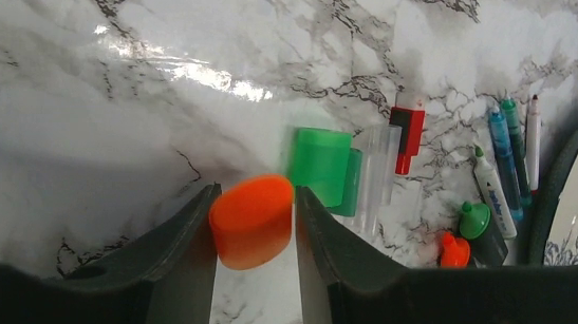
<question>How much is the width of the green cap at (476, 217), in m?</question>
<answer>0.018 metres.</answer>
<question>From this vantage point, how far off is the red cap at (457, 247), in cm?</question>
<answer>25.9 centimetres.</answer>
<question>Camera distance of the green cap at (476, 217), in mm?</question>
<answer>267 millimetres.</answer>
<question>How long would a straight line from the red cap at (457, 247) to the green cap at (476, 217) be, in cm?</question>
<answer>2.5 centimetres.</answer>
